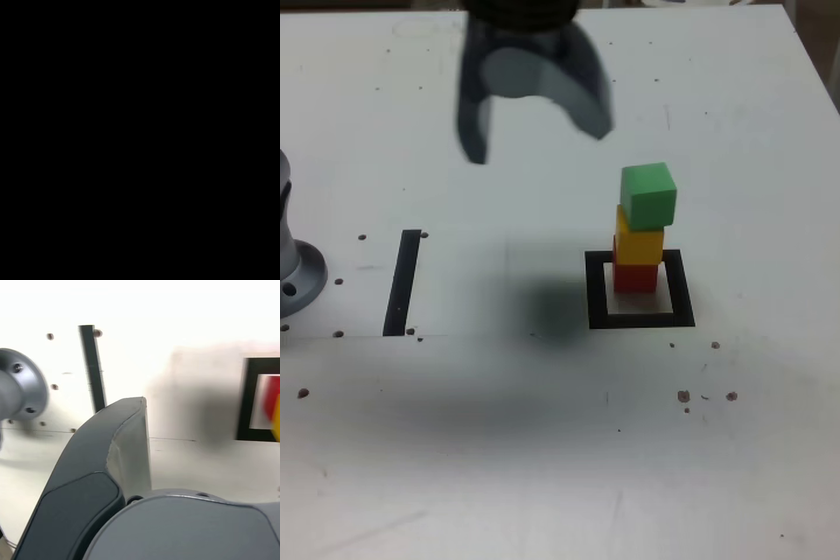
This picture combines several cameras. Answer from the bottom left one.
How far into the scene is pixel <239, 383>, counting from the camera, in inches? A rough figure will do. 10 in from the camera.
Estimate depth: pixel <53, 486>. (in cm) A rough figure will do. About 7 cm from the camera.
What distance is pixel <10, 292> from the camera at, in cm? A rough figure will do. 27 cm.
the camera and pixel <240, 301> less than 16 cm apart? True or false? false
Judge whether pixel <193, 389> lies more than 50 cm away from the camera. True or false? false
